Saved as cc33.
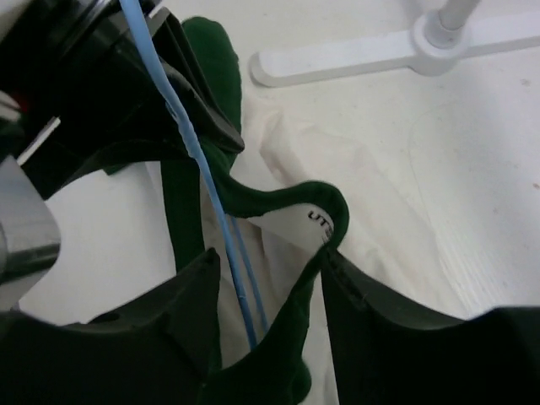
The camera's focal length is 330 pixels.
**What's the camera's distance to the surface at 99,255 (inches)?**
12.1 in

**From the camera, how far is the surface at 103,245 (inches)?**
12.2 in

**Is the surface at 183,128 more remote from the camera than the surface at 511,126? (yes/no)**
no

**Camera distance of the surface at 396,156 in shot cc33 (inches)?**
12.4 in

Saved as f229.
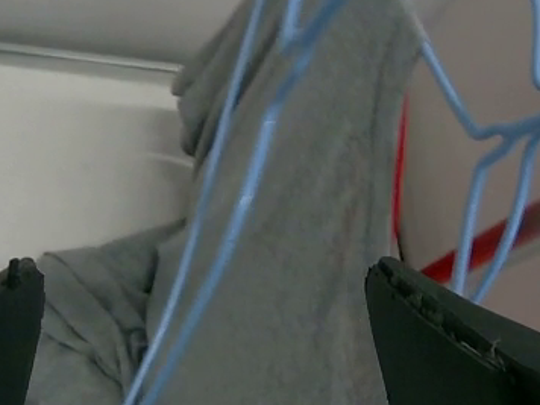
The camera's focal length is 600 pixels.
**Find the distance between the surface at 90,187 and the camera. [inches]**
24.0 in

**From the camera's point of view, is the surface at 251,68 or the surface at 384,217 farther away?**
the surface at 251,68

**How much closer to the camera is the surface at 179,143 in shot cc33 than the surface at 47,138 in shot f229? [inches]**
18.0 in

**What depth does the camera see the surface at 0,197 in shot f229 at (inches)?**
22.5 in

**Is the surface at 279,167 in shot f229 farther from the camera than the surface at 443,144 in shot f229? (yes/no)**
no

